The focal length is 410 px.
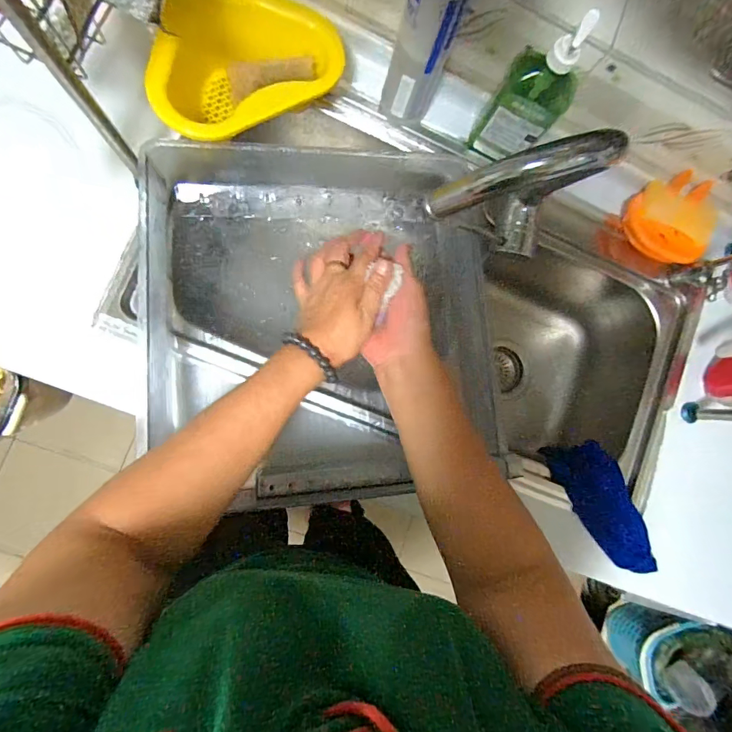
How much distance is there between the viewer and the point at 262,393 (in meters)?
0.352

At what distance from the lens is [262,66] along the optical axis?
49.0 cm

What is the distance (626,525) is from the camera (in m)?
0.558

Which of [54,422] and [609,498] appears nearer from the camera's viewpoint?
[609,498]

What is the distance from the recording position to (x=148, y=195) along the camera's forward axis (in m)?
0.441

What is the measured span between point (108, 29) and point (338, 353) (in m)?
0.496

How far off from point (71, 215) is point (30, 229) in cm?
5.4

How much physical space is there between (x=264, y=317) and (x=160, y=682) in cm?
39.7

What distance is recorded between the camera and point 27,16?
293mm

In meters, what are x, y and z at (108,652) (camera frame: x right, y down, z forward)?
(-0.129, 0.143, 0.206)

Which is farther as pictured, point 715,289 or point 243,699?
point 715,289

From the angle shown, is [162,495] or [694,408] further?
[694,408]

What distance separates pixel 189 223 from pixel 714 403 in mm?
773

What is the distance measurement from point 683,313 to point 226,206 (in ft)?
2.210

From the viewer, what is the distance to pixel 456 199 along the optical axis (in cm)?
35.4

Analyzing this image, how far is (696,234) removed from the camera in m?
0.607

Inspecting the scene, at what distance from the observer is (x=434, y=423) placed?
376 millimetres

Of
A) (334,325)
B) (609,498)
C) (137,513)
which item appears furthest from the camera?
(609,498)

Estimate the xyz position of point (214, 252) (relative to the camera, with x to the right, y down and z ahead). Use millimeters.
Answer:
(-194, -144, 528)

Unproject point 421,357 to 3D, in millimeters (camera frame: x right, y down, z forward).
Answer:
(52, -8, 383)

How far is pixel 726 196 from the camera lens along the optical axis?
57.9 centimetres

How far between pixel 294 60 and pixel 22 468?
1371mm

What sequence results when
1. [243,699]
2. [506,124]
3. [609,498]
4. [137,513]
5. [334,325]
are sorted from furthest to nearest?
[609,498], [506,124], [334,325], [137,513], [243,699]
